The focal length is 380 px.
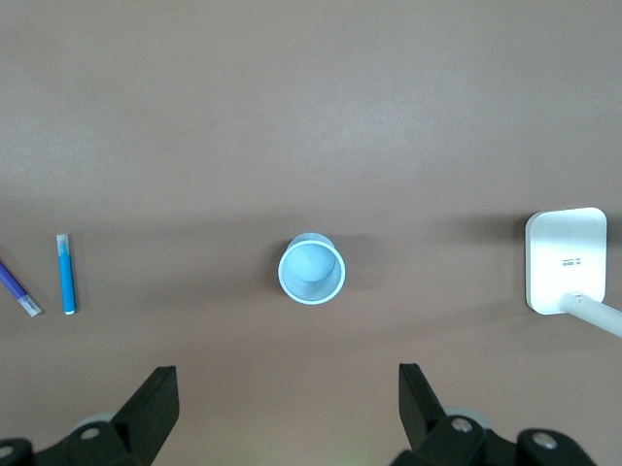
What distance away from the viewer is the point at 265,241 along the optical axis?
1.962ft

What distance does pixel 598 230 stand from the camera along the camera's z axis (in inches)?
22.90

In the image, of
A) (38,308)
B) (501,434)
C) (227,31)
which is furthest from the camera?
(501,434)

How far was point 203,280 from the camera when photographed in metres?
0.609

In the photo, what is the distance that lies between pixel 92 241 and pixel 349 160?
1.399 feet

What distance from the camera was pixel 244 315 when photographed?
0.620 metres

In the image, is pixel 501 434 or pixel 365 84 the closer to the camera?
pixel 365 84

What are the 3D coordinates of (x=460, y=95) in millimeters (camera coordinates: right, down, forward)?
(220, -208, 559)

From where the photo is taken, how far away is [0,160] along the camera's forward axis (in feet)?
1.883

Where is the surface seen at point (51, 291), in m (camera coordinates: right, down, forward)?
(-0.431, 0.094, 0.612)

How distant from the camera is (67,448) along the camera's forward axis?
0.322ft

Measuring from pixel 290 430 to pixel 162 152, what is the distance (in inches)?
20.26

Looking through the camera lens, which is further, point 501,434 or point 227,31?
point 501,434

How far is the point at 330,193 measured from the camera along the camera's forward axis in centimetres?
58.5

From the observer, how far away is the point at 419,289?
61.3 cm

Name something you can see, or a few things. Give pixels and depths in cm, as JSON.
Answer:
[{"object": "blue marker", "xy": [65, 274], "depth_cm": 59.7}, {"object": "pale blue cup", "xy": [311, 268], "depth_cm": 59.4}, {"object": "purple pen", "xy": [17, 288], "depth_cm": 60.2}]

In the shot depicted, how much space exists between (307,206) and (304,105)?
0.152m

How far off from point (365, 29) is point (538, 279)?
0.468 m
